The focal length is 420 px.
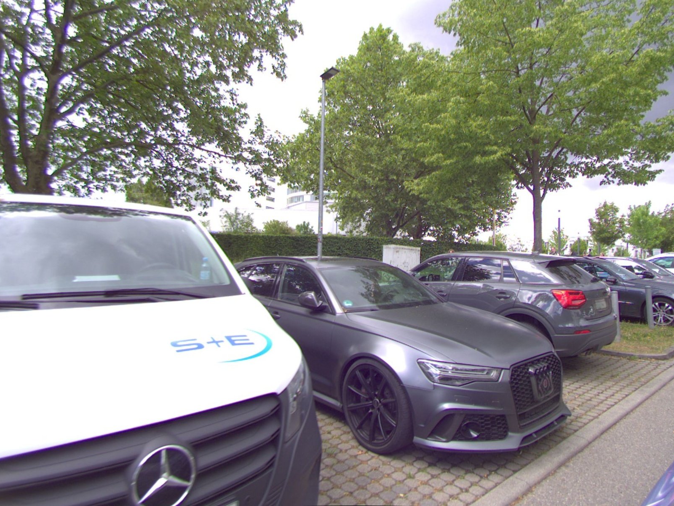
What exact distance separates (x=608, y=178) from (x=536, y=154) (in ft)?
5.64

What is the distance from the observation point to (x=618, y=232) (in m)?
29.0

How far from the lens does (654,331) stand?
7262 mm

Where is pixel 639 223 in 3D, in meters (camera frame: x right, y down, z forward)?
(26.46, -2.46, 35.27)

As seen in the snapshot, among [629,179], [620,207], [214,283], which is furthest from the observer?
[620,207]

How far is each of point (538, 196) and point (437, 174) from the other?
2.17 meters

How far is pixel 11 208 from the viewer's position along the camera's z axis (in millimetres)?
2587

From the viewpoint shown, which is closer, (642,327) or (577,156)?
(642,327)

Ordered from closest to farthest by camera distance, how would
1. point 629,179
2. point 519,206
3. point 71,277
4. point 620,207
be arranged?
point 71,277, point 629,179, point 620,207, point 519,206

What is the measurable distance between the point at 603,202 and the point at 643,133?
26154 millimetres

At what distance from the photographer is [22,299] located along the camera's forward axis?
6.44 feet

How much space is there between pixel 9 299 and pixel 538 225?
8651 mm

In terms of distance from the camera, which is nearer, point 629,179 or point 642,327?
point 642,327

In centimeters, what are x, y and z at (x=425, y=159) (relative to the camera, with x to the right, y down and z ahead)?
(185, -186, 860)

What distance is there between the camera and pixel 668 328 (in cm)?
725

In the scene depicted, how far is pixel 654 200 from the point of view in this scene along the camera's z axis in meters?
35.2

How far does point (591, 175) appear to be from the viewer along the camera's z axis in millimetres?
9169

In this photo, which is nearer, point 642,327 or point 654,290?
point 642,327

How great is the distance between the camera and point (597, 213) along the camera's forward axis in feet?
95.5

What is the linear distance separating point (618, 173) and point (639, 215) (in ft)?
109

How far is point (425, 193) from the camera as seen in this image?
962 centimetres

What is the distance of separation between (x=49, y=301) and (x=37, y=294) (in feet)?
0.18

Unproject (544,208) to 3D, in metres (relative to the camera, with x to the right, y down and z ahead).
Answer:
(4.33, -0.89, 8.51)
